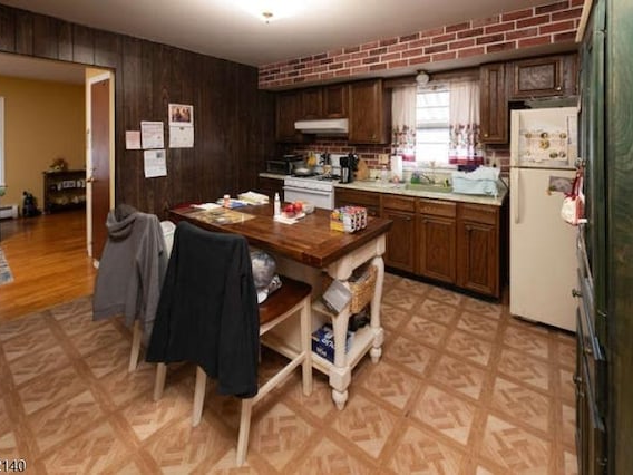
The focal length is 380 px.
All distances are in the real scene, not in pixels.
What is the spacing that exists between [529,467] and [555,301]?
150 cm

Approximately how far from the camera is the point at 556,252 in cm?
267

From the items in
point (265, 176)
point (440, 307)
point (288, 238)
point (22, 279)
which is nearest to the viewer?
point (288, 238)

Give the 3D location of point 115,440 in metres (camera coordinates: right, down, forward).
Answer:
(-0.93, 0.94, 1.75)

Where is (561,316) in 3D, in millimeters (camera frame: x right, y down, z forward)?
(1780, 571, 2703)

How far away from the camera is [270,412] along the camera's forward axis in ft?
6.36

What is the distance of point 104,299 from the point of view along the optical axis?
2.13 meters

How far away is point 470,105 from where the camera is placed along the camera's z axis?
3699 millimetres

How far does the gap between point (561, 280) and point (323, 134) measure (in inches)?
126

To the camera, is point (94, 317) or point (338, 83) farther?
point (338, 83)

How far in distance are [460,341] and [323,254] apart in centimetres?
150

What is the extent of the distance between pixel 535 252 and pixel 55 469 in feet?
10.1

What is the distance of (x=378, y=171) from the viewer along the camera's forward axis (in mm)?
4469

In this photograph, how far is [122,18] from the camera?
3.10 m

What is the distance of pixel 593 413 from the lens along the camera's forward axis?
95 centimetres

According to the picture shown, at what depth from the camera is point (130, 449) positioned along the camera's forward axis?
1697 mm

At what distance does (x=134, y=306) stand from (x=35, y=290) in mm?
2218

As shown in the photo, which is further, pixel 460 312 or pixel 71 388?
pixel 460 312

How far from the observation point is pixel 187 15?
118 inches

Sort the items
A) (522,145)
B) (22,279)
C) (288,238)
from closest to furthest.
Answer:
1. (288,238)
2. (522,145)
3. (22,279)

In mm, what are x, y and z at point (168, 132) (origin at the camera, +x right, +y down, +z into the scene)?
(-1550, -1108, 3976)

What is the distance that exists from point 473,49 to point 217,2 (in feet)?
6.69

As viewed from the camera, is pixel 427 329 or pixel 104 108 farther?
pixel 104 108
